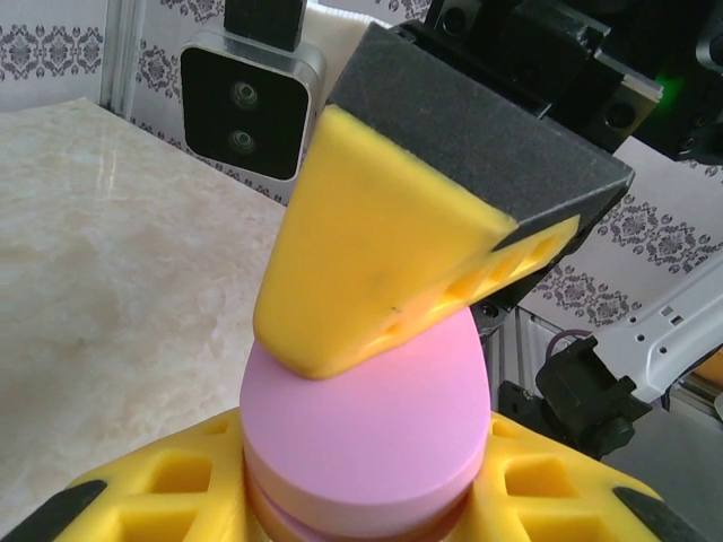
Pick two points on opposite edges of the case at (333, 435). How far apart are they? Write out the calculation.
True span ≈ 3.8 cm
Opposite edges: (244, 444), (489, 421)
Apparent span = √((489 - 244)² + (444 - 421)²) = 246 px
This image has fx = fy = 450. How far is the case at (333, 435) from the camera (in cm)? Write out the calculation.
Depth = focal length · true span / apparent span = 450 · 3.8 / 246 = 7.0 cm
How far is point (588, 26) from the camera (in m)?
0.097
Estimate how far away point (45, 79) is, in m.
0.635
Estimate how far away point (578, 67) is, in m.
0.094
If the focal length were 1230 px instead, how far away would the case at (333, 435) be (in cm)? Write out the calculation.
Depth = focal length · true span / apparent span = 1230 · 3.8 / 246 = 19.0 cm
